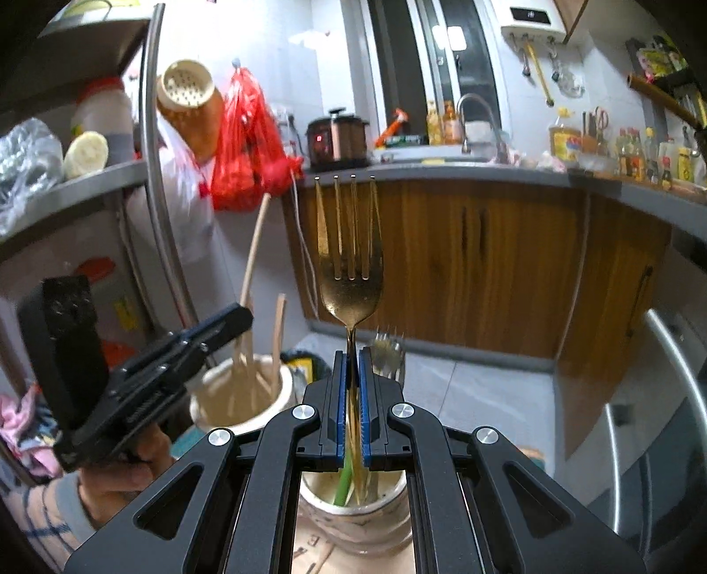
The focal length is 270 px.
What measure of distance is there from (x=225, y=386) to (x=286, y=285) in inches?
43.15

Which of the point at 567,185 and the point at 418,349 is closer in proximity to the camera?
the point at 567,185

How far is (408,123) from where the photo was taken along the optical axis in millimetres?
1352

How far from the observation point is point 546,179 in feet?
2.030

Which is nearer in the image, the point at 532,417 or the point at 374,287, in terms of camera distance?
the point at 374,287

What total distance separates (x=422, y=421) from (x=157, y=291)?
879 millimetres

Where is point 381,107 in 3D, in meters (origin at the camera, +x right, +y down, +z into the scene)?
(0.170, -1.129, 1.386)

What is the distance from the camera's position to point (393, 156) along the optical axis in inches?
50.51

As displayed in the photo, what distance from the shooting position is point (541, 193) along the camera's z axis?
663 millimetres

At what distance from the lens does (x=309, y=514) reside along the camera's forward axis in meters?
0.142

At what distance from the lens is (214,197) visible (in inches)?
31.56

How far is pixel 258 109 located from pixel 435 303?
38.70 inches

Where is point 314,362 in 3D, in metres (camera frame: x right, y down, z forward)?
(-0.120, 0.213, 0.804)

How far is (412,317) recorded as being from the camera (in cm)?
109.5

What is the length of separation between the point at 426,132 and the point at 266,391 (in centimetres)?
157.4

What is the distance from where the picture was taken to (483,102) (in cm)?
89.9

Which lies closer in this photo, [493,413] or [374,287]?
[374,287]

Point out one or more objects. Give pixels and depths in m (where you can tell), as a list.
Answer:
- gold fork (350, 265): 0.131 m
- green handle (343, 484)
- silver fork (389, 353): 0.169 m
